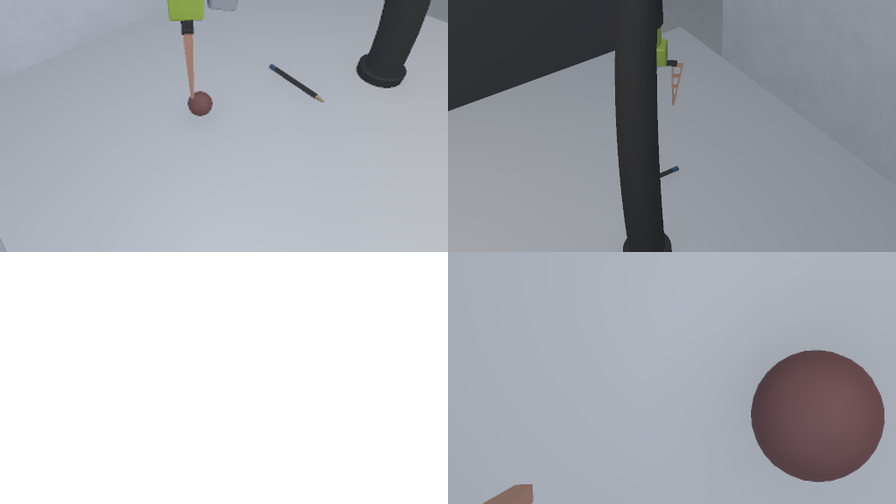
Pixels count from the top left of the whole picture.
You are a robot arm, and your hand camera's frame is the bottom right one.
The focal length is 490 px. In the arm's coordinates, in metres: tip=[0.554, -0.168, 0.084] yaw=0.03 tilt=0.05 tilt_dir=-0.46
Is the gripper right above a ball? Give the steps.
Ball: pixel (817, 416)
Going straight down, the gripper lands at: (710, 434)
Offset right in the picture ≈ 0.030 m
Offset up in the picture ≈ 0.017 m
Picture right, in the arm's axes = (cos(yaw), sin(yaw)) = (cos(0.03), sin(0.03)) = (1.000, 0.030)
Picture up, in the arm's axes = (-sin(yaw), cos(yaw)) = (-0.030, 1.000)
Move = offset right × picture right + offset up × picture up = 0.030 × (1.000, 0.030) + 0.017 × (-0.030, 1.000) = (0.029, 0.018) m
New position = tip + move = (0.554, -0.168) + (0.029, 0.018) = (0.583, -0.150) m
Distance to move = √(0.029² + 0.018²) = 0.034 m
Lined up (within 0.02 m)? 0.034 ≥ 0.02, so no
